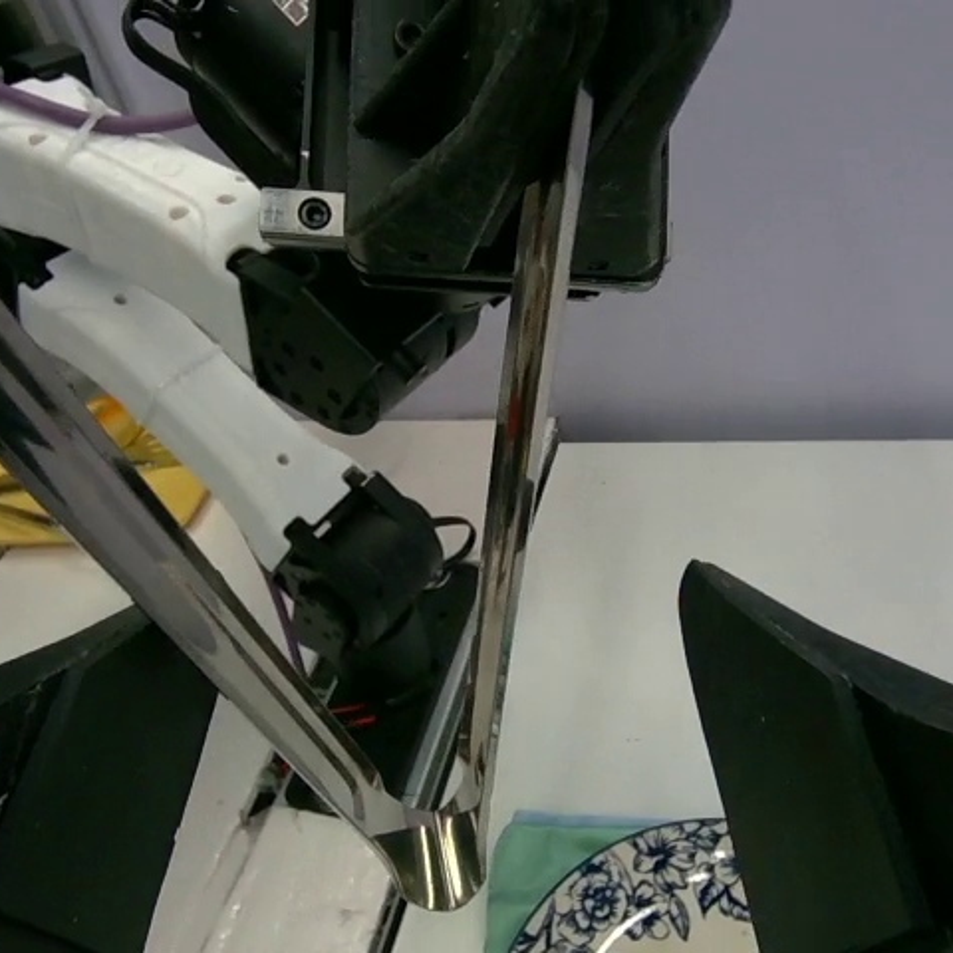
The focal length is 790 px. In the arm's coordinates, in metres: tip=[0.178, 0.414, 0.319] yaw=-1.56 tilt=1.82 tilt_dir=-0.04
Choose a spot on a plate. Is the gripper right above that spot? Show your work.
Plate: at (662, 892)
Where the gripper would land: below the picture
Gap right in the picture ~ 0.040 m
Gap up in the picture ~ 0.074 m
Picture right, in the arm's axes = (cos(yaw), sin(yaw)) = (cos(-1.56), sin(-1.56)) = (0.011, -1.000)
Picture up, in the arm's axes = (-sin(yaw), cos(yaw)) = (1.000, 0.011)
Move = gap right * picture right + gap up * picture up = 0.040 * (0.011, -1.000) + 0.074 * (1.000, 0.011) = (0.074, -0.039) m
Target = tip + move = (0.178, 0.414) + (0.074, -0.039) = (0.252, 0.375) m
Length of the move = sqrt(0.074**2 + (-0.039)**2) = 0.084 m
Lined up (within 0.02 m)? 0.084 >= 0.02, so no
